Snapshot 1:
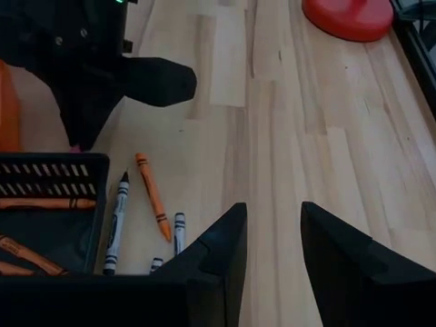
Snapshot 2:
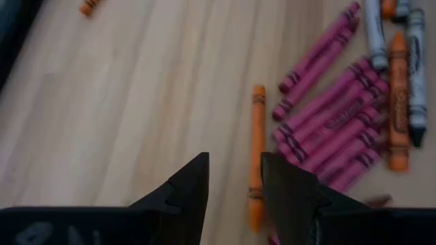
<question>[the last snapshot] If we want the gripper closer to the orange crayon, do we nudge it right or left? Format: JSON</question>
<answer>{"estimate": "right"}</answer>
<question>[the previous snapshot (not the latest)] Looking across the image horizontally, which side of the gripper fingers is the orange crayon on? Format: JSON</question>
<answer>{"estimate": "left"}</answer>
